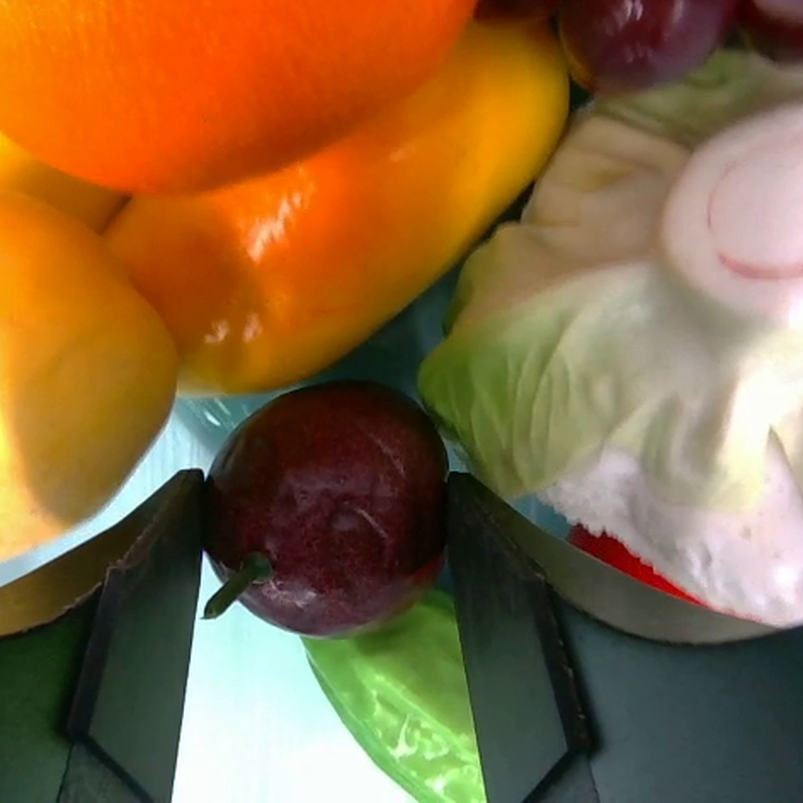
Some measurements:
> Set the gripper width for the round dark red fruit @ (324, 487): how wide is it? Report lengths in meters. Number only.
0.049
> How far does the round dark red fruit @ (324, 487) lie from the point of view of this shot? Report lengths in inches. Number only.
5.1
